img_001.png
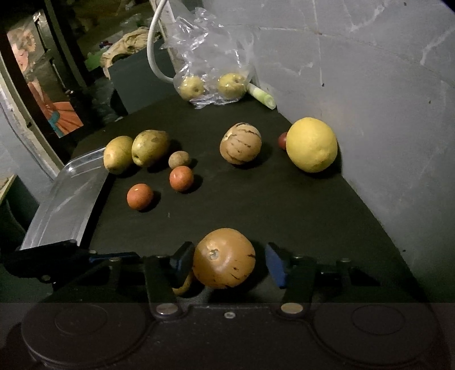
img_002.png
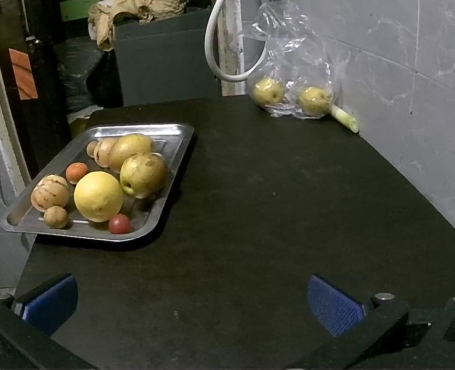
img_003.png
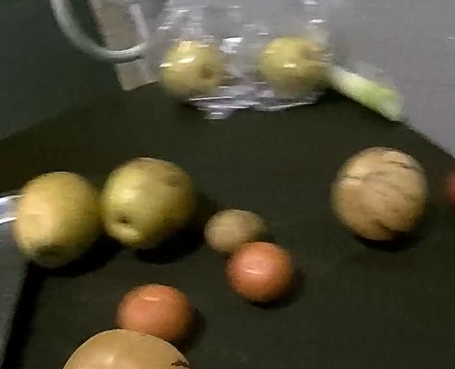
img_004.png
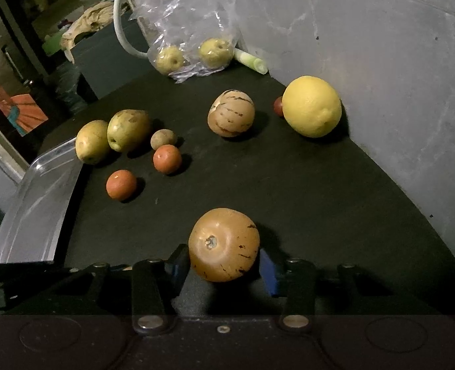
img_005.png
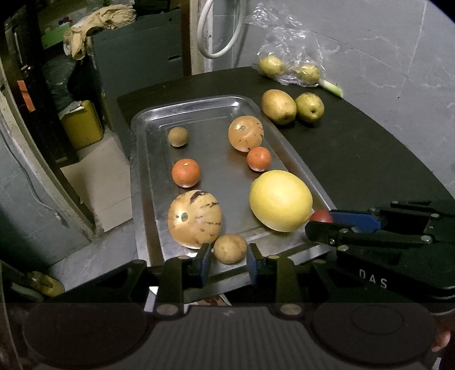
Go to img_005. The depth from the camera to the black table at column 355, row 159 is 291 mm.
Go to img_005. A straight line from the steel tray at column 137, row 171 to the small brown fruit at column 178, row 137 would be 72 mm long.
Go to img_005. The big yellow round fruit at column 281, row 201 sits 173 mm from the camera.
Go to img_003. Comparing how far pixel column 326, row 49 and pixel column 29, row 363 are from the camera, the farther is pixel column 326, row 49.
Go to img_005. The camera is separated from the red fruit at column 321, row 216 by 178 mm.
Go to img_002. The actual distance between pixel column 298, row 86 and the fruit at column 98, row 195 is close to 423 mm.
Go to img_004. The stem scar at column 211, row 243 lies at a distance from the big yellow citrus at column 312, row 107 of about 142 mm.
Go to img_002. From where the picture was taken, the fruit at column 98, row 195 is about 363 mm away.
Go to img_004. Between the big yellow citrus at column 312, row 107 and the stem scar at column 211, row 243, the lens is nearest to the stem scar.
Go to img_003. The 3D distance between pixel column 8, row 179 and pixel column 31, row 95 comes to 784 mm.
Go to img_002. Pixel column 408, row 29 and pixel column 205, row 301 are 410 mm apart.
